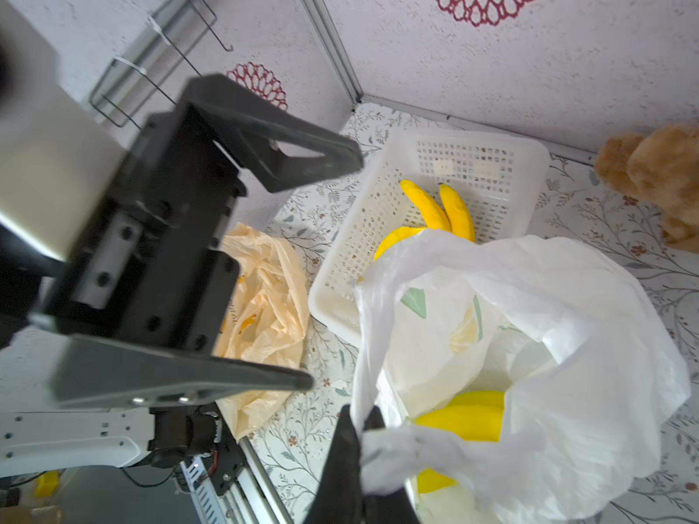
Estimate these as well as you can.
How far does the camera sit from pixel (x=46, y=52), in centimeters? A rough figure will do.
About 9 centimeters.

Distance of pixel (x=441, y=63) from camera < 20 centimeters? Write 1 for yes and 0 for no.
0

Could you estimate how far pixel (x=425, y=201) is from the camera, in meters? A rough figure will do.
About 0.51 meters.

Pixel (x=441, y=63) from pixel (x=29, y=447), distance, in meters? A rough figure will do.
About 0.79 meters.

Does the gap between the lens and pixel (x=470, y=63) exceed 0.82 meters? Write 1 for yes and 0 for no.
0

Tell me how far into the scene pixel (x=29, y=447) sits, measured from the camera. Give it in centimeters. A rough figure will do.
About 33 centimeters.

